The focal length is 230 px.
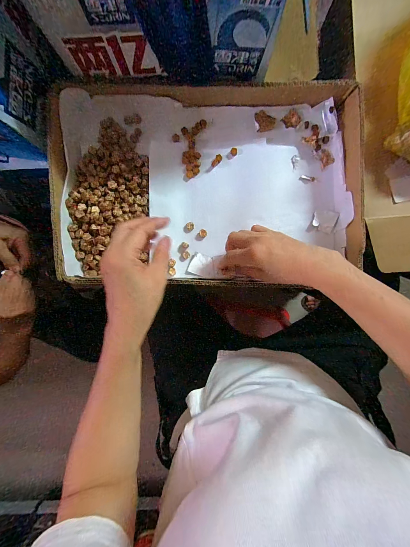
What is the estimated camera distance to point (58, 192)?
324 millimetres

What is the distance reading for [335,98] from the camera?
1.097 ft

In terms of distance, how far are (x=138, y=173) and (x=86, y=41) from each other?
152mm

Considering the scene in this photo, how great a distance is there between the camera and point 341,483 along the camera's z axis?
0.153 m

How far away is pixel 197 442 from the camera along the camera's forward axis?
0.259 metres

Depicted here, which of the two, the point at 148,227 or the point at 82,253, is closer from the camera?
the point at 148,227

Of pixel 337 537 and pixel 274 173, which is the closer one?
pixel 337 537

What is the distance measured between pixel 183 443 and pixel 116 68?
0.484 m

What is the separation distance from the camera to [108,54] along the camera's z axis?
28.6 cm

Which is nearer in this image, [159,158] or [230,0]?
[230,0]

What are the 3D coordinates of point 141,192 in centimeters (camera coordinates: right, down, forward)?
(-9.9, -12.6, 35.7)

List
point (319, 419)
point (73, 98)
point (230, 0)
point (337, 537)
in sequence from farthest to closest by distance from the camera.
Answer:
1. point (73, 98)
2. point (230, 0)
3. point (319, 419)
4. point (337, 537)

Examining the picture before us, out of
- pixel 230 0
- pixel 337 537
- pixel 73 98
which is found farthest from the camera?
pixel 73 98

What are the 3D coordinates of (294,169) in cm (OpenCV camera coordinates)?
(14.6, -17.0, 37.4)

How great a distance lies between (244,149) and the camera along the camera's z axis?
37.4 centimetres

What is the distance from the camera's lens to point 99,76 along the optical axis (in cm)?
31.6

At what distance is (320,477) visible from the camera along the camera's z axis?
0.157 m

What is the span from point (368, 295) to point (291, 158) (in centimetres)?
24.5

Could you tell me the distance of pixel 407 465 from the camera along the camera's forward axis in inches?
6.27

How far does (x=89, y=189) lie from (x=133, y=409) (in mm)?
308

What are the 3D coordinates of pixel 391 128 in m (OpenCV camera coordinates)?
(0.261, -0.202, 0.321)

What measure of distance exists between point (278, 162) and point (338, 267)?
8.09 inches

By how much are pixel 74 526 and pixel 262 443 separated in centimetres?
17.5
